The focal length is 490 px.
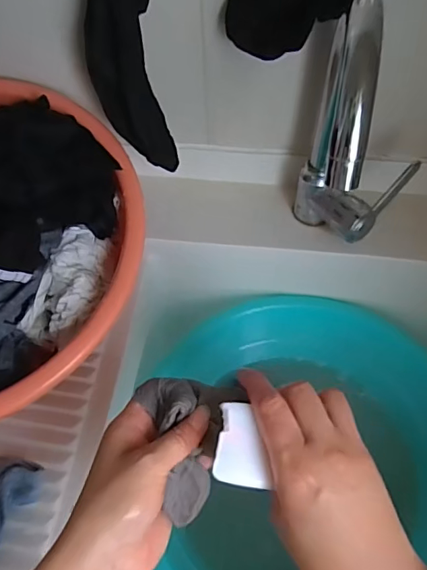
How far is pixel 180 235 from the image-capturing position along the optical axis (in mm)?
657

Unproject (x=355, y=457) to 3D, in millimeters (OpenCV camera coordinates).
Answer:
(87, 106, 307)

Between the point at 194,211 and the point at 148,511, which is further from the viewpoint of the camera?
the point at 194,211

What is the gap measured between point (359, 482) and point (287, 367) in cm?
40.5

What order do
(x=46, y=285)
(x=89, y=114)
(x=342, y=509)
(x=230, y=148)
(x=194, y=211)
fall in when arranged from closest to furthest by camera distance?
(x=342, y=509)
(x=46, y=285)
(x=89, y=114)
(x=230, y=148)
(x=194, y=211)

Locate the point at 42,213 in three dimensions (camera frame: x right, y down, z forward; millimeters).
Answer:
(-162, -68, 457)

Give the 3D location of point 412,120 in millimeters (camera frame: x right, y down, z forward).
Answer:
(226, -186, 557)

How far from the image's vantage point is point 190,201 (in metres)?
0.629

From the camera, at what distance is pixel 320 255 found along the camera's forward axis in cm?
68.1

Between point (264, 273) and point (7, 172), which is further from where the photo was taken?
point (264, 273)

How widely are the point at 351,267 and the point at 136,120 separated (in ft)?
1.167

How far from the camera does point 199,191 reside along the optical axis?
2.040ft

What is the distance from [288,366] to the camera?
70.1 cm

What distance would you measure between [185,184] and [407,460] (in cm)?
44.9

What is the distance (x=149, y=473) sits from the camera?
0.310 metres

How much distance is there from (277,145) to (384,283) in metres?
0.241

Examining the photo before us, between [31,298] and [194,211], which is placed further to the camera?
[194,211]

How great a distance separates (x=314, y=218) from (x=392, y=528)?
0.355 metres

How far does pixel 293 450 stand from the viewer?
30.4 cm

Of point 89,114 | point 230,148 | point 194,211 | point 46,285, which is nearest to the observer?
point 46,285

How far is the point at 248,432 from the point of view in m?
0.322

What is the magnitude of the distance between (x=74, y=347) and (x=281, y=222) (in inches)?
12.92

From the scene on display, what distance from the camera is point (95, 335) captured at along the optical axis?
16.22 inches
